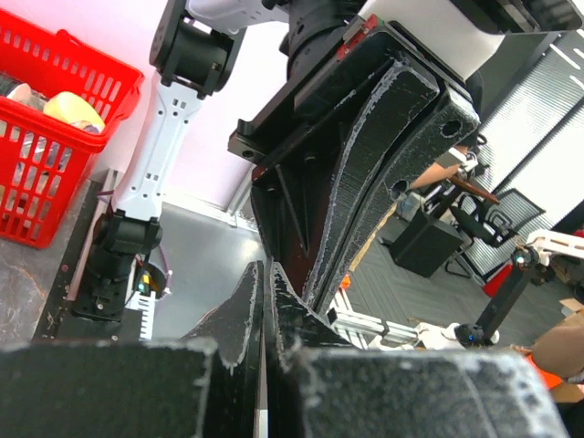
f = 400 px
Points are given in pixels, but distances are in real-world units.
Q: how far the spot at x=389, y=400 from the spot at x=51, y=330
Round it.
A: 24 in.
Q: What's the camera's distance to the spot at x=51, y=330? Round it.
A: 20 in.
Q: Can you tell how far the spot at x=527, y=213 is from the camera? Round it.
A: 147 in.
Q: Depth check: is the spot at x=26, y=148 in front of the spot at x=389, y=400 from the camera's point of view?
A: No.
Q: Find the distance between the spot at x=443, y=37 and the camera. Round it.
A: 6 in.
Q: What's the camera depth reading for the spot at x=29, y=85? Round it.
A: 27 in.
Q: distance camera the spot at x=101, y=329
Round it.
A: 22 in.
Q: Taking depth into account, what's the distance between the spot at x=29, y=85 and the spot at x=101, y=329? Round it.
A: 19 in.
